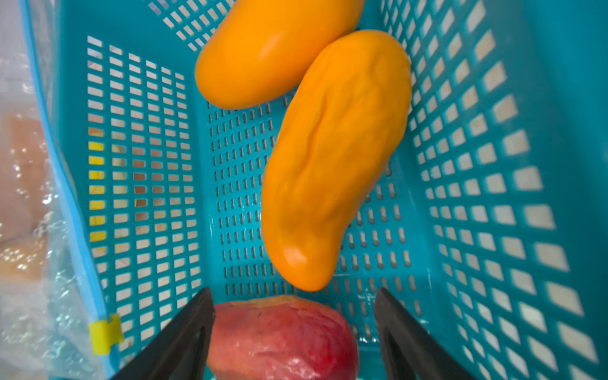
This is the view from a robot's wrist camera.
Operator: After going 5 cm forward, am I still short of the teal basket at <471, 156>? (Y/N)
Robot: N
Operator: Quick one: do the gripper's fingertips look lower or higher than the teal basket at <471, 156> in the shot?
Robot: The gripper's fingertips are lower in the shot.
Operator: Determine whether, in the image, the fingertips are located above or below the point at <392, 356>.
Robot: In the image, the fingertips are above the point at <392, 356>.
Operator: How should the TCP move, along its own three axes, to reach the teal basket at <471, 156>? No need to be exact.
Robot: You'd move 8 cm to the right, 5 cm up and 3 cm forward.
